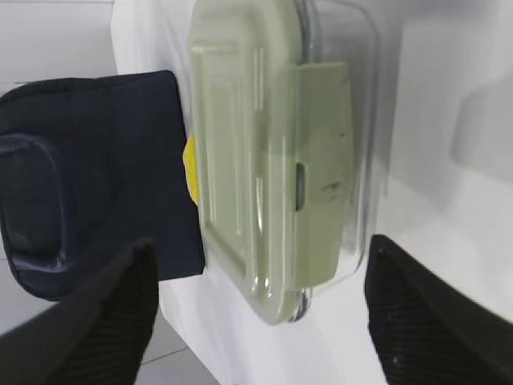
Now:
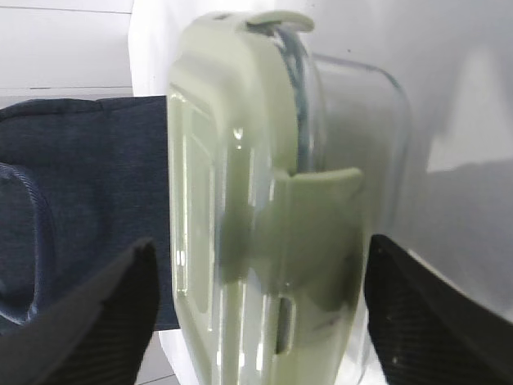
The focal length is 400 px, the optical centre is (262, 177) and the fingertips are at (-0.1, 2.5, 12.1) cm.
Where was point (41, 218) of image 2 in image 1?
[63, 178]
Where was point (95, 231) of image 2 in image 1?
[107, 192]
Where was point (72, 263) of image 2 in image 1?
[91, 220]
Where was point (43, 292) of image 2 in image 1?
[69, 242]
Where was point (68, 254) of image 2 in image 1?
[86, 212]
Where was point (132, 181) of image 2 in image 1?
[136, 147]
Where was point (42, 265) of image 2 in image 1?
[67, 218]
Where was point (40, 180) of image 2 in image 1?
[58, 148]
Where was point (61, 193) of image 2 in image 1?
[77, 159]
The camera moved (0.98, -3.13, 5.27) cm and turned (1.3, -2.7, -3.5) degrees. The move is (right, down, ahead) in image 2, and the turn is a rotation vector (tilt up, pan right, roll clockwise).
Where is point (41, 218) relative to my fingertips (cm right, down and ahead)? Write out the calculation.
In image 1: (63, 178)
Lens distortion: small
With the camera's turn undone = (63, 178) rotated by (-1.3, 2.7, 3.5) degrees = (86, 176)
Shift in x = 86 - 41 = 45 px
Pixels from centre = 86 - 262 = -176 px
Depth = (focal length * move right - pixels from centre * move ahead) / shift = (400 * 0.98 - (-176) * 5.27) / 45 = (392 - (-927.52)) / 45 = 1319.52 / 45 = 29.3 cm
Right of the camera ≈ -16.0 cm
Down from the camera ≈ 2.9 cm
Offset = (right, down, depth) - fingertips = (-16.0, 2.9, 29.3) - (-0.1, 2.5, 12.1) = (-15.9, 0.4, 17.2) cm
If I closed now, would that point be between the fingertips? no
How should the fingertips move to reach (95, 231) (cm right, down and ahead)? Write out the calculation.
In image 1: (107, 192)
Lens distortion: small
With the camera's turn undone = (107, 192) rotated by (-1.3, 2.7, 3.5) degrees = (127, 192)
Shift in y = 192 - 231 = -39 px
Pixels from centre = 192 - 177 = 15 px
Depth = (focal length * move down - pixels from centre * move ahead) / shift = (400 * (-3.13) - 15 * 5.27) / (-39) = (-1252 - 79.05) / (-39) = -1331.05 / (-39) = 34.1 cm
Right of the camera ≈ -14.1 cm
Down from the camera ≈ 4.5 cm
Offset = (right, down, depth) - fingertips = (-14.1, 4.5, 34.1) - (-0.1, 2.5, 12.1) = (-14.0, 2.0, 22.0) cm
If I closed now, would that point be between the fingertips? no
